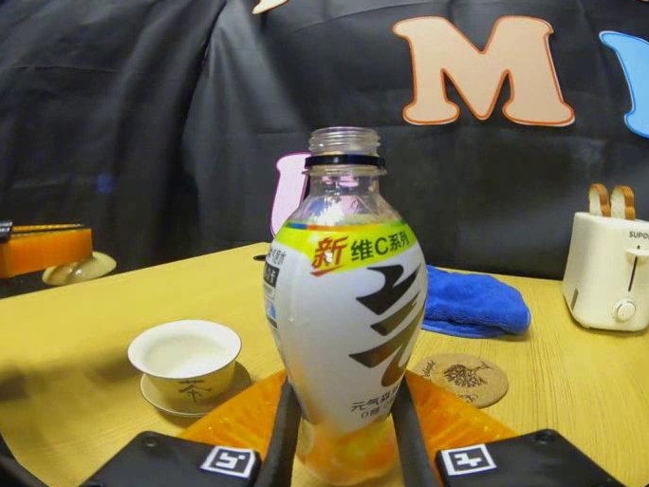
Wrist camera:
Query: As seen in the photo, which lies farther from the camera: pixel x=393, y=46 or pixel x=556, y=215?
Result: Pixel x=393, y=46
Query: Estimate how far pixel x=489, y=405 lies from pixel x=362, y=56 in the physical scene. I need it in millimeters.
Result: 813 mm
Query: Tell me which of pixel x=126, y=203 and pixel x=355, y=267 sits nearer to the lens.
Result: Pixel x=355, y=267
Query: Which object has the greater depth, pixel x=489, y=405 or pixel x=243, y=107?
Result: Pixel x=243, y=107
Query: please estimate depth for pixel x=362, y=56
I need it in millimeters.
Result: 627 mm
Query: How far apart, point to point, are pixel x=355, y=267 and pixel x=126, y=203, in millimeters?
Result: 951 mm
